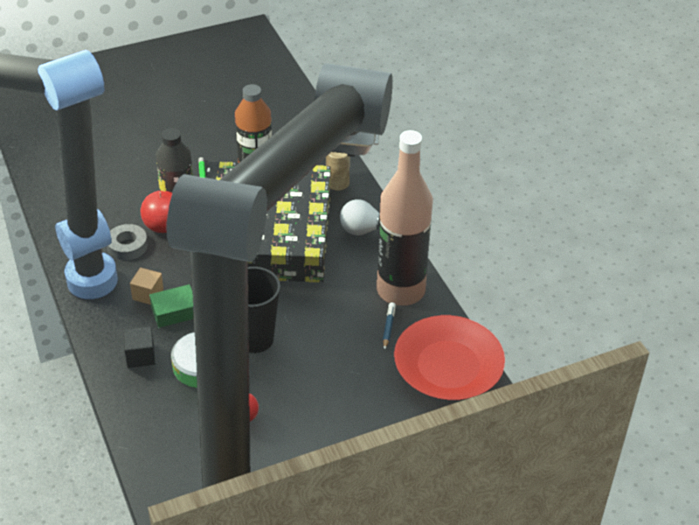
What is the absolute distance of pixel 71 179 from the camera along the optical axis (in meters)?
1.708

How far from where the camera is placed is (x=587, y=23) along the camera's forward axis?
3883mm

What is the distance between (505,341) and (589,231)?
1.514 feet

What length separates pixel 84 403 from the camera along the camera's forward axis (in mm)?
2775

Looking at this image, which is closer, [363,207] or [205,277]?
[205,277]

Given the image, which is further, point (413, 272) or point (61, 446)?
point (61, 446)

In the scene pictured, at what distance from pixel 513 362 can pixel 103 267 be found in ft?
4.167

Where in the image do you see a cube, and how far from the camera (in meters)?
(139, 346), 1.774 meters

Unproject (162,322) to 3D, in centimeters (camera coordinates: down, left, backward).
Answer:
(9.0, 28.2, -185.0)

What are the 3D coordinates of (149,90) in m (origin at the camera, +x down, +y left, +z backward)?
(-0.317, 0.369, -2.271)

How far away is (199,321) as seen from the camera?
4.031ft

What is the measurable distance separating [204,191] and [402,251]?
2.306 feet

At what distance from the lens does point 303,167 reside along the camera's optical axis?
4.142 ft

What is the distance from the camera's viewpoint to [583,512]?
63.85 inches

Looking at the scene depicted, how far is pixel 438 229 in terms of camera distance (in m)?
3.199

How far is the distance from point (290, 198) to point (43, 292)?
0.950 metres

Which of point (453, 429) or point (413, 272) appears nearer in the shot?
point (453, 429)

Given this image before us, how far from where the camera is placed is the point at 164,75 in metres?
2.304
